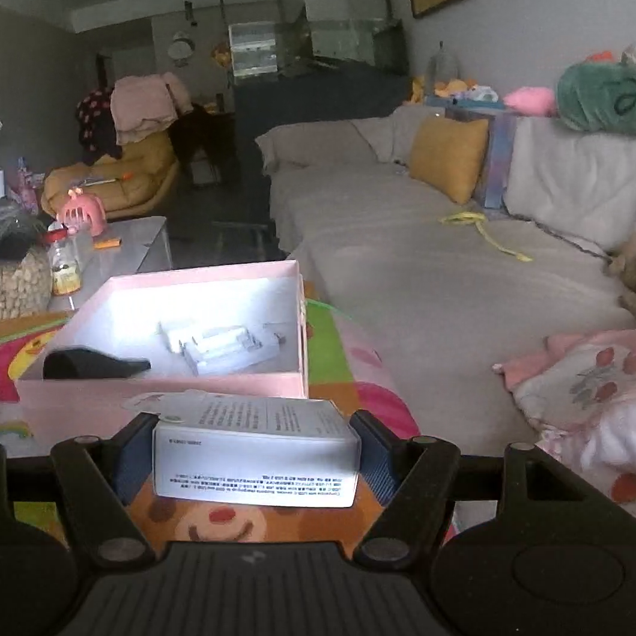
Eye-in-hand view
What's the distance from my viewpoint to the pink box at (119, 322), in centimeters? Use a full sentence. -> The estimated depth of the pink box at (119, 322) from the camera is 43.4 centimeters.
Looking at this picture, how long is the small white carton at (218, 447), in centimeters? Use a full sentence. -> The overall length of the small white carton at (218, 447) works out to 5.8 centimeters.
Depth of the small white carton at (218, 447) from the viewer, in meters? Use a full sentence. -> Relative to the camera, the small white carton at (218, 447) sits at a depth of 0.120 meters.
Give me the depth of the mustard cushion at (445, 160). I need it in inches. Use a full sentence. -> In camera coordinates, the mustard cushion at (445, 160) has a depth of 48.1 inches.
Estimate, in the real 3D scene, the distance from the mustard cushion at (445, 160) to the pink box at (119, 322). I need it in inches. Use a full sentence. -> The mustard cushion at (445, 160) and the pink box at (119, 322) sit about 45.8 inches from each other.
